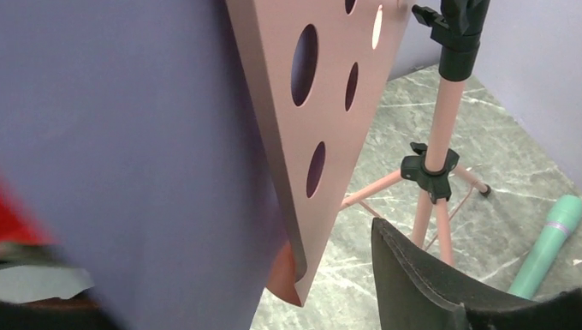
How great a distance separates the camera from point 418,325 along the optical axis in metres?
0.071

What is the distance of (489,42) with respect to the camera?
731mm

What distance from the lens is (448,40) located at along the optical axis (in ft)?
0.868

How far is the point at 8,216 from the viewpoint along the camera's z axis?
103mm

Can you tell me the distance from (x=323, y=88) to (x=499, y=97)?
2.563ft

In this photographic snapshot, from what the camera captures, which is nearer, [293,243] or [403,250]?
[403,250]

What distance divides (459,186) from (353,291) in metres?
0.275

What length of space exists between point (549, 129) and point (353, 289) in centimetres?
46.1

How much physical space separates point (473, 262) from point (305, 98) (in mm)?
588

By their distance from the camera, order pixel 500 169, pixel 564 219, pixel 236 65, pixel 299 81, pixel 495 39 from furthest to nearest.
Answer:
pixel 495 39 → pixel 500 169 → pixel 564 219 → pixel 299 81 → pixel 236 65

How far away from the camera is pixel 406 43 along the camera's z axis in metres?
0.815

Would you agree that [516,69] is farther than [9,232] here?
Yes

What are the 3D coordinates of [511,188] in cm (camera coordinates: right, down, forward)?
(39.7, 4.1, 63.6)

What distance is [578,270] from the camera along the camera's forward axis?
0.537 meters

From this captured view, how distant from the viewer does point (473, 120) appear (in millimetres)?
735

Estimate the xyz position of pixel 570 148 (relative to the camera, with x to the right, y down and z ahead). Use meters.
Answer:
(0.486, -0.029, 0.605)

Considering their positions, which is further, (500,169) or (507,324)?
(500,169)

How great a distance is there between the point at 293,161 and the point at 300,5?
37 mm

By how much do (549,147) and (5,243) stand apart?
2.574ft

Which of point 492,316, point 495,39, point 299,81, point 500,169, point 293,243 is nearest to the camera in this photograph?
point 492,316

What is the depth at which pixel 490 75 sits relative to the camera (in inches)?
29.86

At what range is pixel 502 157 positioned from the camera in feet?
2.210

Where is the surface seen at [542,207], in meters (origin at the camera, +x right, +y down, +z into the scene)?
(0.435, 0.072, 0.605)
